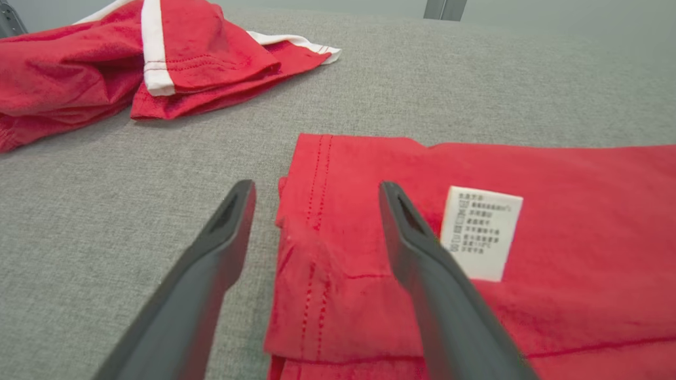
Q: Does pixel (255, 127) lie beyond 45 centimetres of the camera?
A: No.
Q: Is pixel (607, 314) nearer to the camera than pixel (38, 205), or the other way round?
A: Pixel (607, 314).
Q: Depth estimate for pixel (373, 90), please. In cm, please.
A: Roughly 22.5 centimetres.
Q: Estimate the camera's range to pixel (61, 167). In cm, please.
A: Roughly 16.6 centimetres.
